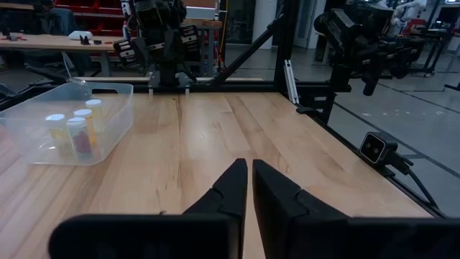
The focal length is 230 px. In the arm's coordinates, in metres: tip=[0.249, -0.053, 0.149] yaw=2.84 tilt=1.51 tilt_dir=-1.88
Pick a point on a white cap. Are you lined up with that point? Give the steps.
White cap: pixel (95, 103)
Going straight down, the gripper lands: below the picture
Gap right in the picture: about -0.262 m
Gap up in the picture: about 0.325 m
Picture right, in the arm's axes = (cos(yaw), sin(yaw)) = (cos(2.84), sin(2.84)) = (-0.955, 0.297)
Picture up, in the arm's axes = (-sin(yaw), cos(yaw)) = (-0.297, -0.955)
Move = gap right * picture right + gap up * picture up = -0.262 * (-0.955, 0.297) + 0.325 * (-0.297, -0.955) = (0.154, -0.388) m
Goal = tip + move = (0.249, -0.053) + (0.154, -0.388) = (0.403, -0.441) m
Distance to move = sqrt(0.154^2 + (-0.388)^2) = 0.417 m
Lined up (within 0.02 m)? 0.417 >= 0.02, so no
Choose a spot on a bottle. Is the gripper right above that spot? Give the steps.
Bottle: pixel (77, 128)
Going straight down, the gripper lands: below the picture
Gap right in the picture: about -0.243 m
Gap up in the picture: about 0.233 m
Picture right, in the arm's axes = (cos(yaw), sin(yaw)) = (cos(2.84), sin(2.84)) = (-0.955, 0.297)
Picture up, in the arm's axes = (-sin(yaw), cos(yaw)) = (-0.297, -0.955)
Move = gap right * picture right + gap up * picture up = -0.243 * (-0.955, 0.297) + 0.233 * (-0.297, -0.955) = (0.163, -0.295) m
Goal = tip + move = (0.249, -0.053) + (0.163, -0.295) = (0.412, -0.348) m
Distance to move = sqrt(0.163^2 + (-0.295)^2) = 0.337 m
Lined up (within 0.02 m)? 0.337 >= 0.02, so no
